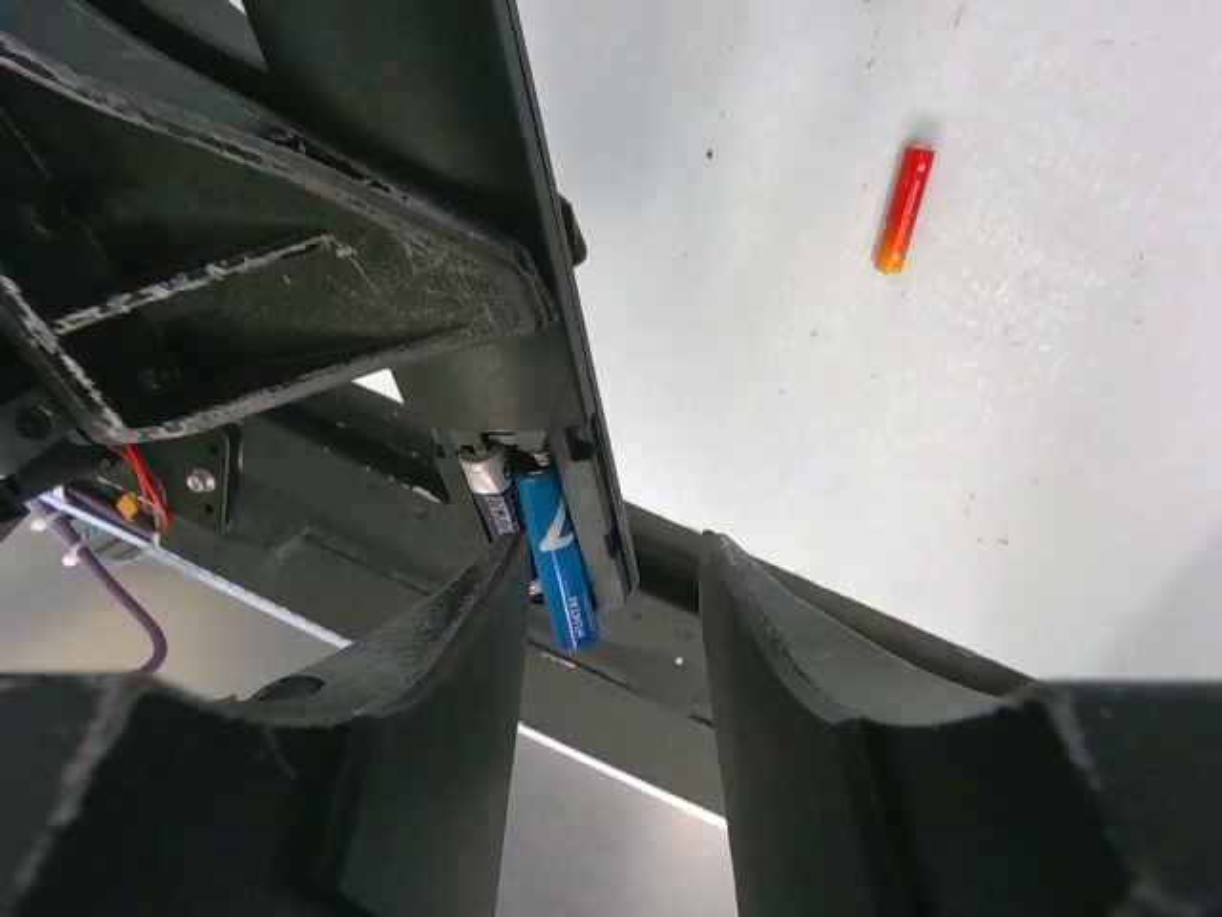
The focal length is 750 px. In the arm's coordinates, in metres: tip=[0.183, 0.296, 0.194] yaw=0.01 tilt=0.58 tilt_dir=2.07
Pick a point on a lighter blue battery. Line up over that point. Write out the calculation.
Lighter blue battery: pixel (548, 526)
Going straight down, the gripper lands at: (628, 524)
Gap right in the image: about -0.015 m
Gap up in the image: about 0.001 m
Image right, in the arm's axes = (cos(yaw), sin(yaw)) = (cos(0.01), sin(0.01)) = (1.000, 0.010)
Image up, in the arm's axes = (-sin(yaw), cos(yaw)) = (-0.010, 1.000)
Move = gap right * image right + gap up * image up = -0.015 * (1.000, 0.010) + 0.001 * (-0.010, 1.000) = (-0.015, 0.001) m
New position = tip + move = (0.183, 0.296) + (-0.015, 0.001) = (0.168, 0.297) m
Distance to move = sqrt((-0.015)^2 + 0.001^2) = 0.015 m
Lined up before moving (within 0.02 m)? 0.015 < 0.02, so yes
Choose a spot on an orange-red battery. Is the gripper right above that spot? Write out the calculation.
Orange-red battery: pixel (919, 157)
Going straight down, the gripper lands at: (628, 524)
Gap right in the image: about 0.059 m
Gap up in the image: about 0.072 m
Image right, in the arm's axes = (cos(yaw), sin(yaw)) = (cos(0.01), sin(0.01)) = (1.000, 0.010)
Image up, in the arm's axes = (-sin(yaw), cos(yaw)) = (-0.010, 1.000)
Move = gap right * image right + gap up * image up = 0.059 * (1.000, 0.010) + 0.072 * (-0.010, 1.000) = (0.058, 0.073) m
New position = tip + move = (0.183, 0.296) + (0.058, 0.073) = (0.241, 0.369) m
Distance to move = sqrt(0.058^2 + 0.073^2) = 0.093 m
Lined up (within 0.02 m)? 0.093 >= 0.02, so no
